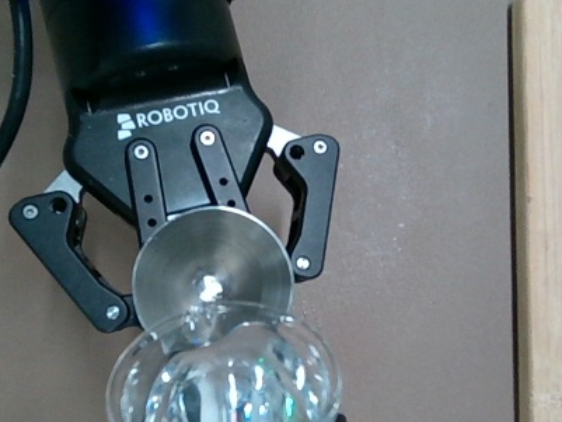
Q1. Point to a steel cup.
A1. <210, 278>

